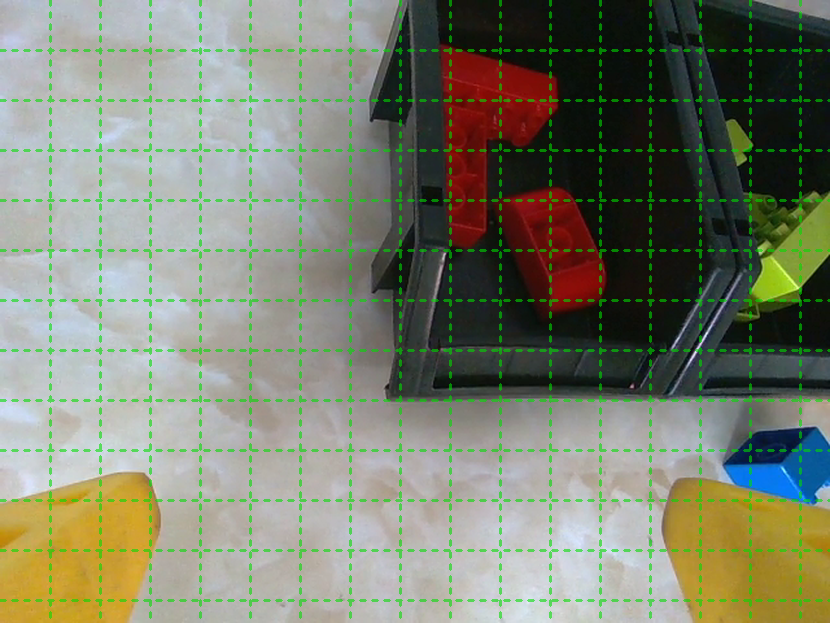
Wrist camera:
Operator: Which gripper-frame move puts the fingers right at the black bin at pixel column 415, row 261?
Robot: 0.001 metres to the right, then 0.017 metres up, then 0.081 metres forward
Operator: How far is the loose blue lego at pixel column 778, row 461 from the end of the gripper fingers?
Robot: 0.213 metres
